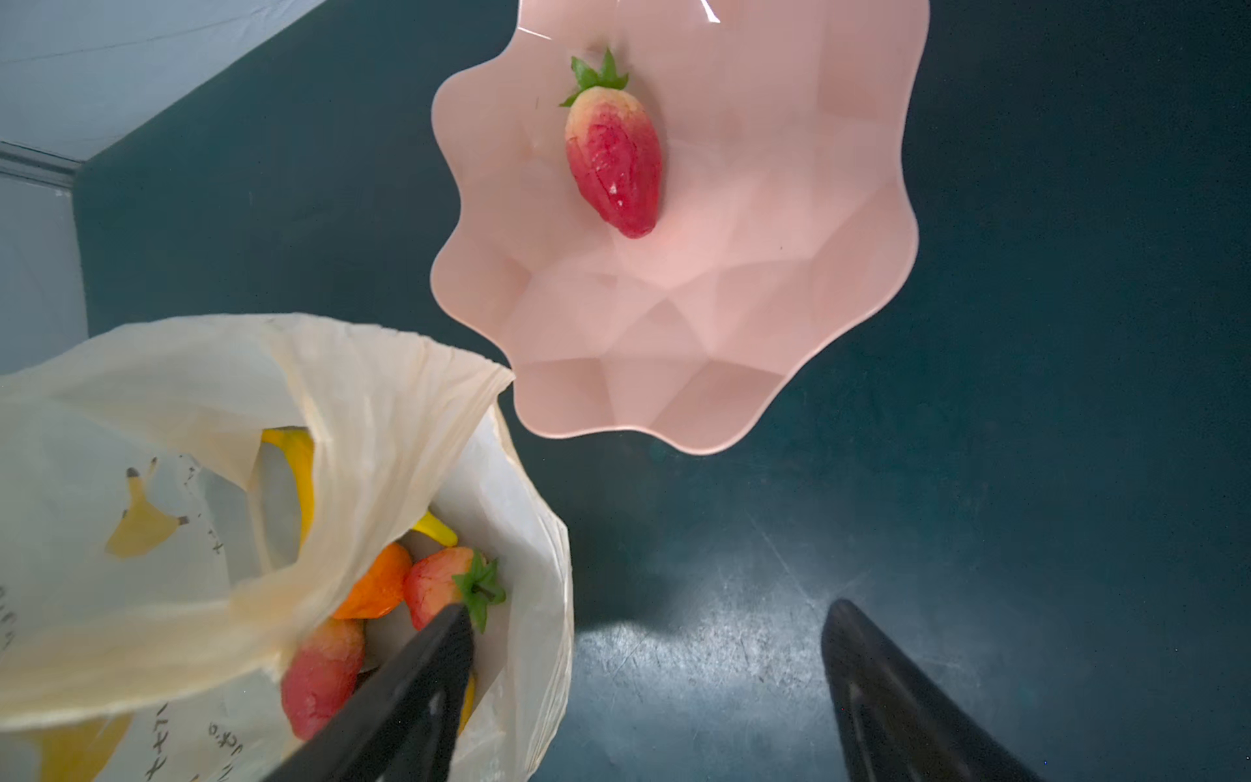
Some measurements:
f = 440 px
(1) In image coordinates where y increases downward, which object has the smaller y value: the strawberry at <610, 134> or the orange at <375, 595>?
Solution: the strawberry
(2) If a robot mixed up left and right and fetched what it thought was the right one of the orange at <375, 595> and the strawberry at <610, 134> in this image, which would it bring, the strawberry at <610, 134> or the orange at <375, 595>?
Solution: the orange
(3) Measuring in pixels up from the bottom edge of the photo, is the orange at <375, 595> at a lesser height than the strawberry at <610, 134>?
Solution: yes
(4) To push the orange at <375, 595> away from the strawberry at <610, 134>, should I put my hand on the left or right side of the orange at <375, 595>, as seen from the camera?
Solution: right
